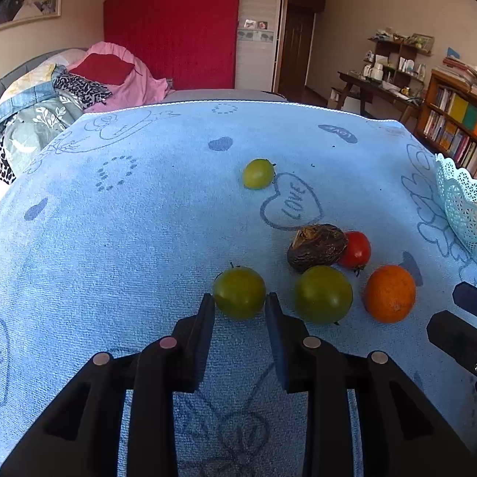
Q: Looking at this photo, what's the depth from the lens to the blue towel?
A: Maybe 14 centimeters.
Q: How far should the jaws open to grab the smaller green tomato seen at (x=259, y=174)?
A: Best guess: 3 centimeters.
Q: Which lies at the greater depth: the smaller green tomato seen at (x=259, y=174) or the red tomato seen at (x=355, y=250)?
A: That would be the smaller green tomato.
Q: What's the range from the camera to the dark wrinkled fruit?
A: The depth is 13 centimeters.
